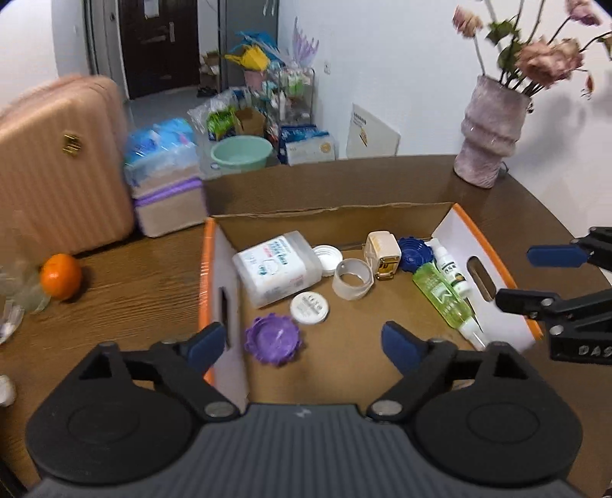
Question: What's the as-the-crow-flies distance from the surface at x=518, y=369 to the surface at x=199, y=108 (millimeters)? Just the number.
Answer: 2657

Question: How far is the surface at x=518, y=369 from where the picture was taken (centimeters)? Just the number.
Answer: 7.0

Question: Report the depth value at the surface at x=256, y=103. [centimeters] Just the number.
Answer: 211.9

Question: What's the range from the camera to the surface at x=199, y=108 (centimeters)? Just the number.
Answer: 214.5

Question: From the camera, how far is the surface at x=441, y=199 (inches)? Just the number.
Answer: 19.1

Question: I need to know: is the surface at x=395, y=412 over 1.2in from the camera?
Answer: yes

